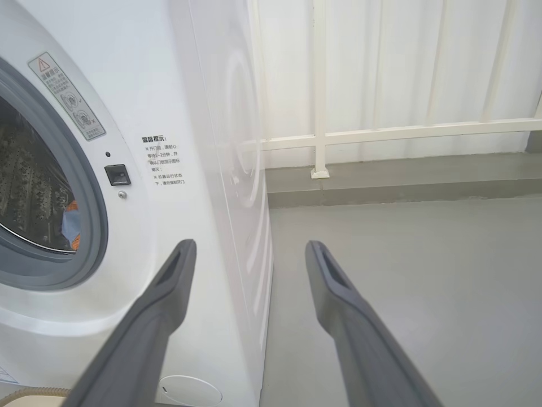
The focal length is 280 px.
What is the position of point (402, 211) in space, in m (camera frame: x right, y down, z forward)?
(0.429, 0.025, 0.944)

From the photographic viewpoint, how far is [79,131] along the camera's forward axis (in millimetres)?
240

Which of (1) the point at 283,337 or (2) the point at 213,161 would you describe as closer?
(2) the point at 213,161

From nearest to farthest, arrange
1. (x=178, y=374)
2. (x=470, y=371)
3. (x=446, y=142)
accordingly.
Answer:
(x=178, y=374)
(x=470, y=371)
(x=446, y=142)

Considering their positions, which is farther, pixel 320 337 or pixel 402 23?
pixel 402 23

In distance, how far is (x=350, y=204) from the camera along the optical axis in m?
1.008

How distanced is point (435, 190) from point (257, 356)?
2.737 feet

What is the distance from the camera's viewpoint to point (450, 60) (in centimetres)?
92.7

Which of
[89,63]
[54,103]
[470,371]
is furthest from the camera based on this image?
[470,371]

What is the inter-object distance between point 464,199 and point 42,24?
3.693 ft

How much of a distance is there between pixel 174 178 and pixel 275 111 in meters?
0.852

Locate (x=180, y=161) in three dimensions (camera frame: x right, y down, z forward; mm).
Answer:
(-78, -36, 232)

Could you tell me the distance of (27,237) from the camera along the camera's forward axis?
1.381 feet

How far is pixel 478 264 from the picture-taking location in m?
0.730

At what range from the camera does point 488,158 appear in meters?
1.060

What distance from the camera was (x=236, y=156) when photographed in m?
0.366

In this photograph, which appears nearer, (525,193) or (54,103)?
(54,103)

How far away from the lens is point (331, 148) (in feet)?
3.686

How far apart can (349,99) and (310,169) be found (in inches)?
11.38

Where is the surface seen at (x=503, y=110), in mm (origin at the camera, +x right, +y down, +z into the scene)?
(802, -322, 1000)

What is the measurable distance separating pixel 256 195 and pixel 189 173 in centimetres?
26.8

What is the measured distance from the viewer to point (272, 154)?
3.626ft

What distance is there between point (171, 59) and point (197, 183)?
101mm
